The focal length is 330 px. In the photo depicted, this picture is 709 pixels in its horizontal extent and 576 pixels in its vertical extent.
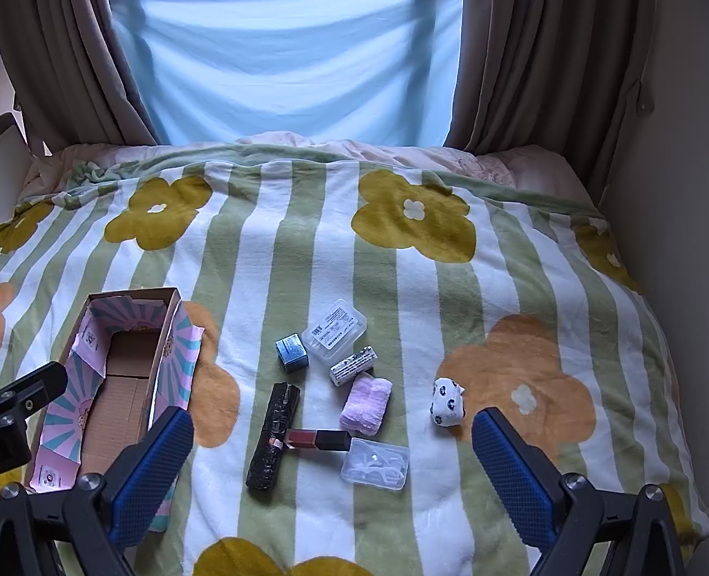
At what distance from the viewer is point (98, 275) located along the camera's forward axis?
0.50m

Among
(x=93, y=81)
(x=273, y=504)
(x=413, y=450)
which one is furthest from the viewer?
(x=93, y=81)

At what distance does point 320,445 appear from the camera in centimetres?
36.6

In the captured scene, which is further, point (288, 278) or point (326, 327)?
point (288, 278)

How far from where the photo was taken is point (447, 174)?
2.406 feet

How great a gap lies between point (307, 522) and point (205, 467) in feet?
0.49

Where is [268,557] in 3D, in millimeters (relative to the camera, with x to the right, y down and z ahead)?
(-90, 298, 263)

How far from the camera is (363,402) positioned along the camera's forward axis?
407 millimetres

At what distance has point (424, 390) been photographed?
17.76 inches

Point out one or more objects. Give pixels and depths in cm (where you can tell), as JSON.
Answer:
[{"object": "clear case", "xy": [377, 464]}, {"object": "pink cloth", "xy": [367, 405], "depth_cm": 40.4}, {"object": "red lipstick", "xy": [317, 440], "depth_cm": 36.6}]

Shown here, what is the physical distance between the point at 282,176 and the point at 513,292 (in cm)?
53.4

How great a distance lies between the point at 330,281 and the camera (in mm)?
541

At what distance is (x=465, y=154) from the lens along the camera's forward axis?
2.695ft

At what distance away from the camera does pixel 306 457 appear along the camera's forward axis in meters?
0.38

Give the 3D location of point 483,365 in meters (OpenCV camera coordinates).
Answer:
(0.201, 0.116, 0.469)

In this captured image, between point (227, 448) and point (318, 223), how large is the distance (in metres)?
0.42

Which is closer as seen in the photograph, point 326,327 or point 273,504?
point 273,504

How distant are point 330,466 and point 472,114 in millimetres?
913
